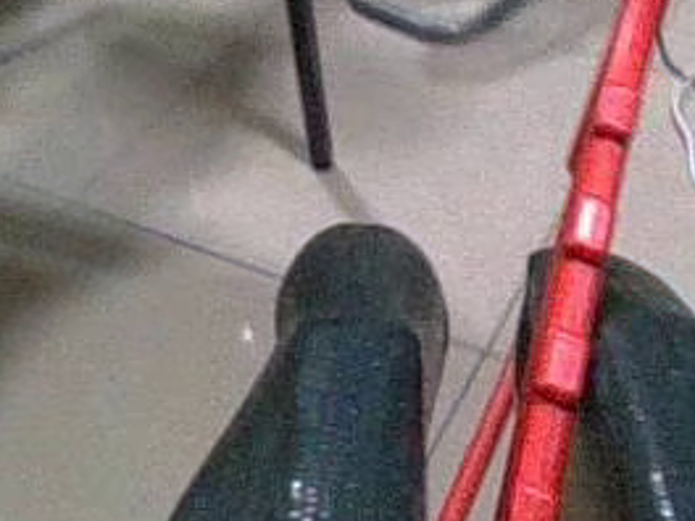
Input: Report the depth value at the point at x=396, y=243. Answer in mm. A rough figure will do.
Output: 107mm.
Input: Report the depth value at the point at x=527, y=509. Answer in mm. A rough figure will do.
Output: 72mm.
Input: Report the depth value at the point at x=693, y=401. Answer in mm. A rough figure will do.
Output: 69mm.
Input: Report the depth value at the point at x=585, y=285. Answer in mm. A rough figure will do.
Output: 77mm.
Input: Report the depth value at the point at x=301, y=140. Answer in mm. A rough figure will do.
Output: 1393mm.
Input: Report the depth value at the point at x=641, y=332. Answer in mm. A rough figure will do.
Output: 74mm.
